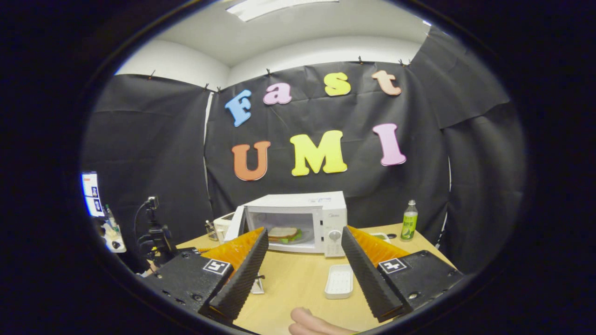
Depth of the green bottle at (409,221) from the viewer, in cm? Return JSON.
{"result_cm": 44.3}
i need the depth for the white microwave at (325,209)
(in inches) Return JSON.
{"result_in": 19.1}
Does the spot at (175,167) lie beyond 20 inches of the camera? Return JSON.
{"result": true}
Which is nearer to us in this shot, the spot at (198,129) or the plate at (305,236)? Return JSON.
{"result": "plate at (305,236)"}
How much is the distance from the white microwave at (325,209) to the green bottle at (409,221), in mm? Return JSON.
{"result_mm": 365}
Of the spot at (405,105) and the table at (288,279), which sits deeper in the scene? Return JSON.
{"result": "spot at (405,105)"}
